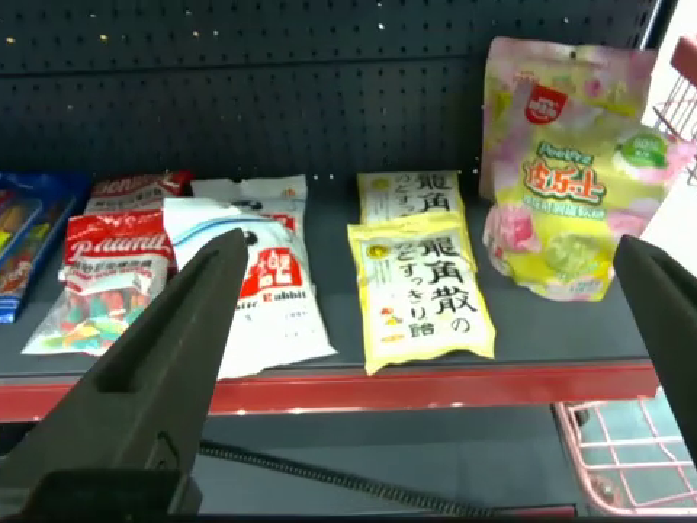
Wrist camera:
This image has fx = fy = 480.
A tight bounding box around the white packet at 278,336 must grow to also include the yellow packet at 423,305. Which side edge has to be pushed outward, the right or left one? Right.
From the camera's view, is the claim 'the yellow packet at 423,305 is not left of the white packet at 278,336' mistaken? No.
